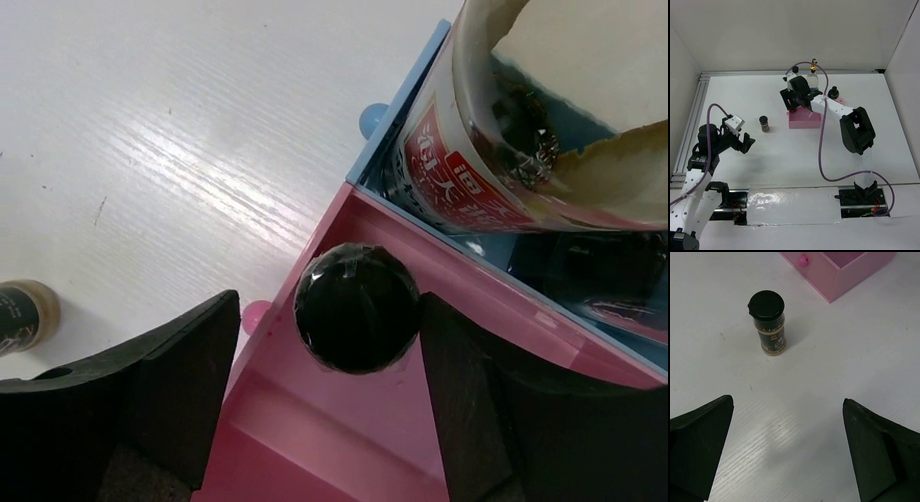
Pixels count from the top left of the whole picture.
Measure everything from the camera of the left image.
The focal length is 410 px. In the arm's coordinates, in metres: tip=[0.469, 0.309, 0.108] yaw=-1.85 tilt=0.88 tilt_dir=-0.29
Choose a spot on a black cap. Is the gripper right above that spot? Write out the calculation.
Black cap: at (358, 307)
Spot straight below the gripper: (327, 300)
Gap right in the image ≈ 0.010 m
Gap up in the image ≈ 0.001 m
Image right, in the arm's axes = (cos(yaw), sin(yaw)) = (cos(-1.85), sin(-1.85)) = (-0.276, -0.961)
Image up, in the arm's axes = (-sin(yaw), cos(yaw)) = (0.961, -0.276)
Move = gap right × image right + gap up × image up = 0.010 × (-0.276, -0.961) + 0.001 × (0.961, -0.276) = (-0.002, -0.010) m
Target = tip + move = (0.469, 0.309) + (-0.002, -0.010) = (0.467, 0.299) m
Distance to move = √((-0.002)² + (-0.010)²) = 0.010 m
Lined up (within 0.02 m)? 0.010 < 0.02, so yes
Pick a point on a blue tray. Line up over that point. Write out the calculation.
Blue tray: at (367, 147)
Spot straight below the gripper: (327, 300)
Gap right in the image ≈ 0.015 m
Gap up in the image ≈ 0.059 m
Image right, in the arm's axes = (cos(yaw), sin(yaw)) = (cos(-1.85), sin(-1.85)) = (-0.276, -0.961)
Image up, in the arm's axes = (-sin(yaw), cos(yaw)) = (0.961, -0.276)
Move = gap right × image right + gap up × image up = 0.015 × (-0.276, -0.961) + 0.059 × (0.961, -0.276) = (0.053, -0.031) m
Target = tip + move = (0.469, 0.309) + (0.053, -0.031) = (0.522, 0.278) m
Distance to move = √(0.053² + (-0.031)²) = 0.061 m
Lined up to begin with (within 0.02 m)? 0.061 ≥ 0.02, so no
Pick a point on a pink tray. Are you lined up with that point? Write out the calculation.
Pink tray: at (313, 439)
Spot straight below the gripper: (327, 300)
Gap right in the image ≈ -0.010 m
Gap up in the image ≈ -0.090 m
Image right, in the arm's axes = (cos(yaw), sin(yaw)) = (cos(-1.85), sin(-1.85)) = (-0.276, -0.961)
Image up, in the arm's axes = (-sin(yaw), cos(yaw)) = (0.961, -0.276)
Move = gap right × image right + gap up × image up = -0.010 × (-0.276, -0.961) + (-0.090) × (0.961, -0.276) = (-0.084, 0.034) m
Target = tip + move = (0.469, 0.309) + (-0.084, 0.034) = (0.385, 0.343) m
Distance to move = √((-0.084)² + 0.034²) = 0.091 m
Lined up (within 0.02 m)? 0.091 ≥ 0.02, so no
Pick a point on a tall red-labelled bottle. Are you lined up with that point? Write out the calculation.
Tall red-labelled bottle: at (491, 179)
Spot straight below the gripper: (327, 300)
Gap right in the image ≈ 0.036 m
Gap up in the image ≈ 0.033 m
Image right, in the arm's axes = (cos(yaw), sin(yaw)) = (cos(-1.85), sin(-1.85)) = (-0.276, -0.961)
Image up, in the arm's axes = (-sin(yaw), cos(yaw)) = (0.961, -0.276)
Move = gap right × image right + gap up × image up = 0.036 × (-0.276, -0.961) + 0.033 × (0.961, -0.276) = (0.022, -0.044) m
Target = tip + move = (0.469, 0.309) + (0.022, -0.044) = (0.491, 0.265) m
Distance to move = √(0.022² + (-0.044)²) = 0.049 m
Lined up (within 0.02 m)? 0.049 ≥ 0.02, so no
